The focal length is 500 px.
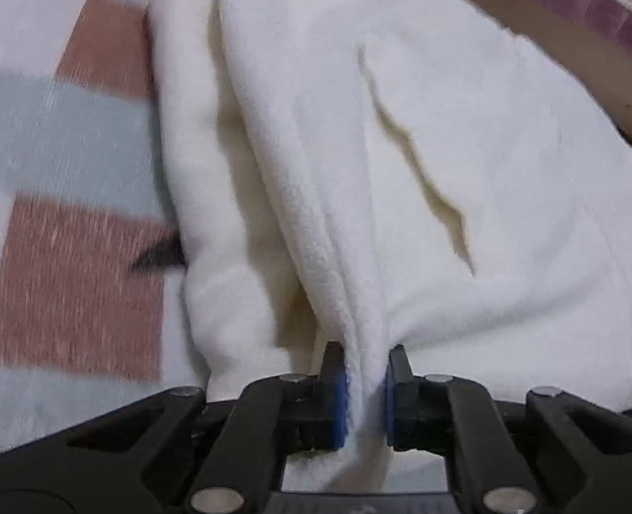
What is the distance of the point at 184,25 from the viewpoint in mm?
217

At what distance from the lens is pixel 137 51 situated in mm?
234

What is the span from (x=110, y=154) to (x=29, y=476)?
168 millimetres

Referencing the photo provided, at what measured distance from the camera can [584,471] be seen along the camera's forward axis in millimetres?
62

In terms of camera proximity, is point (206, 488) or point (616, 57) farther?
point (616, 57)

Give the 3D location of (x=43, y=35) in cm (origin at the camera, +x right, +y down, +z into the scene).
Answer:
(-13.9, -10.8, 20.5)

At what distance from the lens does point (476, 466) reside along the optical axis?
0.223 feet

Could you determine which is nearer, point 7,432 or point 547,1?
point 7,432

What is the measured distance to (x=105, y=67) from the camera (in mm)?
219

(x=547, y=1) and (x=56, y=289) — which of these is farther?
(x=547, y=1)

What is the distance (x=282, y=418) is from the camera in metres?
0.096

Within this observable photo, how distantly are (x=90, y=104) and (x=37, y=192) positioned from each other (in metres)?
0.054

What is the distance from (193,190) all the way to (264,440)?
0.131 m

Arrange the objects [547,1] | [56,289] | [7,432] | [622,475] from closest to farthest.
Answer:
[622,475]
[7,432]
[56,289]
[547,1]

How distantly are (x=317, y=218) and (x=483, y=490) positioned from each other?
0.112 metres

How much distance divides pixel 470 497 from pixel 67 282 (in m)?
0.160

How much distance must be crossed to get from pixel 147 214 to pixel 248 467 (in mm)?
153

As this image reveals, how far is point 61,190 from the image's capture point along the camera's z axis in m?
0.184

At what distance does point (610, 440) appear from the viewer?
75mm

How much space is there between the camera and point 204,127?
20.1 cm

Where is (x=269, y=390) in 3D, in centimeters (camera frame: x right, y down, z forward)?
(-1.0, 2.8, 10.1)

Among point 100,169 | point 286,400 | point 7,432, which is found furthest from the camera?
point 100,169

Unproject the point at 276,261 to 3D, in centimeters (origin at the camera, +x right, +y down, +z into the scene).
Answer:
(-1.4, 0.1, 17.6)
